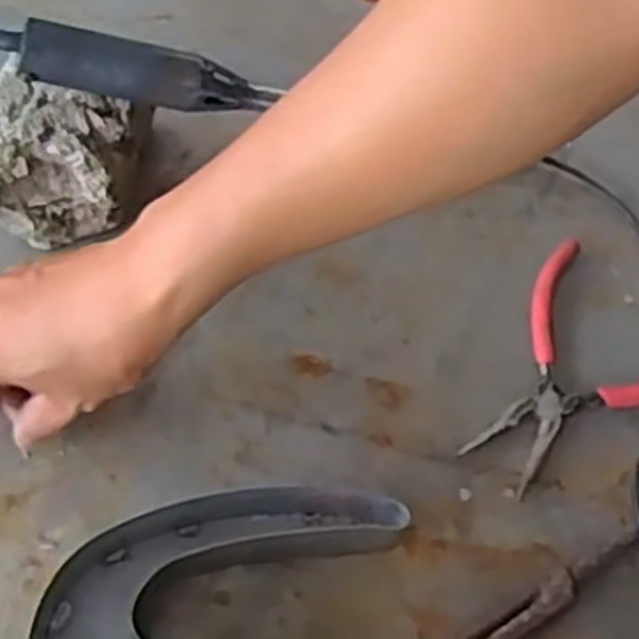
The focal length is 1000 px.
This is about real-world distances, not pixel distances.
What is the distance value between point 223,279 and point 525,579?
22.8 centimetres

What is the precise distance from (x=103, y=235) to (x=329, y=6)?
22.5 cm

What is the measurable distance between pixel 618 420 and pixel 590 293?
0.254 feet

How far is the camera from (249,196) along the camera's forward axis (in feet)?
1.331

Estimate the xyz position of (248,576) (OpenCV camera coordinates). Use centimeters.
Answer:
(-3.6, 12.8, 51.0)

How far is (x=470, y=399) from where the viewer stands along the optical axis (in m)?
0.559

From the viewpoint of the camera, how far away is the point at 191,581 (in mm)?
506

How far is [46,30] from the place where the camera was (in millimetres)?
498

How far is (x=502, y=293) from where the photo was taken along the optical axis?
592mm

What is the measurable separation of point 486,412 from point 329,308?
10.3 centimetres

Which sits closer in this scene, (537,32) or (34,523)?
(537,32)

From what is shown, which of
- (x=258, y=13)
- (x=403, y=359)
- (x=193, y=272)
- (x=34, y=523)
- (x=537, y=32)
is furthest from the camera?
(x=258, y=13)

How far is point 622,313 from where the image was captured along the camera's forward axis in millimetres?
585

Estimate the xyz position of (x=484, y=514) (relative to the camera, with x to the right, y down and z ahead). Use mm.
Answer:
(86, 101, 535)

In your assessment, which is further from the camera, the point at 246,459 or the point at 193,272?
the point at 246,459

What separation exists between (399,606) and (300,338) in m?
0.149

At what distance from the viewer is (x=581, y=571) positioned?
0.519 meters

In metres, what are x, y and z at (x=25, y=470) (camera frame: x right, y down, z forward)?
(-0.153, 0.079, 0.522)

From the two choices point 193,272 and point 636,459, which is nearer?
point 193,272

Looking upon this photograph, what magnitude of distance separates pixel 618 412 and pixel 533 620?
0.123m

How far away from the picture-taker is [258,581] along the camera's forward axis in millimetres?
510

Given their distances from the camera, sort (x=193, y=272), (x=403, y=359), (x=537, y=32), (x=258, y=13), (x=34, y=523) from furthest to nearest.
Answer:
(x=258, y=13)
(x=403, y=359)
(x=34, y=523)
(x=193, y=272)
(x=537, y=32)

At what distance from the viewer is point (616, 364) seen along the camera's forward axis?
567 millimetres
